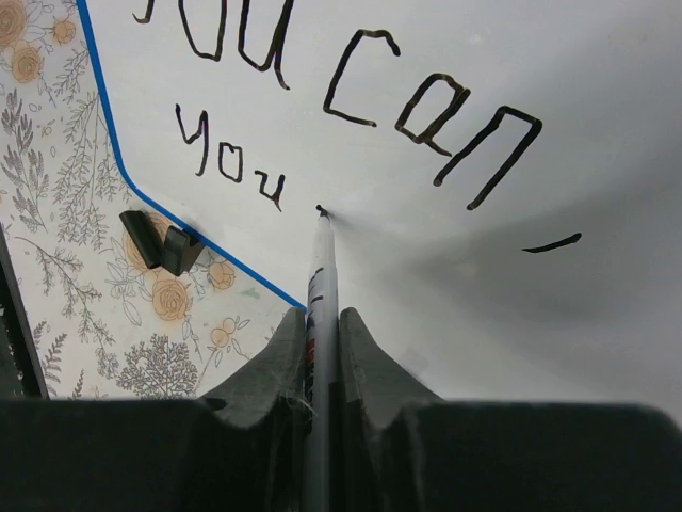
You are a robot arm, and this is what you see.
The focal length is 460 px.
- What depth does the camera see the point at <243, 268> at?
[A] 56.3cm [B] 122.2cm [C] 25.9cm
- C
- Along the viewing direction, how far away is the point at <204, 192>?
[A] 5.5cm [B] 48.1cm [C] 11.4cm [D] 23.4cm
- D
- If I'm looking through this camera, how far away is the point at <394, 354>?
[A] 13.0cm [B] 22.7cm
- B
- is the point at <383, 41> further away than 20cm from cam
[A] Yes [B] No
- B
